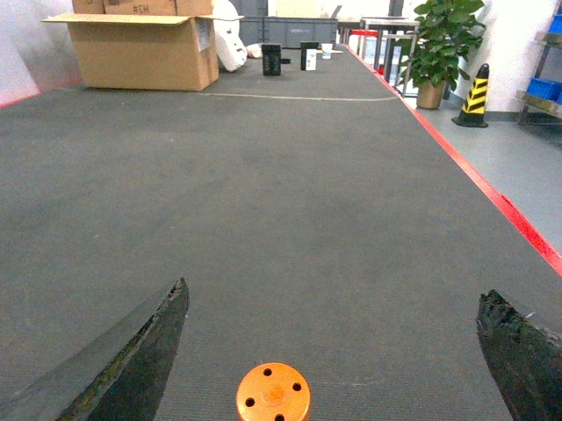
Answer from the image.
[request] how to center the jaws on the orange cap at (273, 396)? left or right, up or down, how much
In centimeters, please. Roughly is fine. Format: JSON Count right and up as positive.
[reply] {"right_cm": -2, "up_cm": -14}
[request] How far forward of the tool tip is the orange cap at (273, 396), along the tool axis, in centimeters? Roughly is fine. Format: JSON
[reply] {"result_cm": 6}
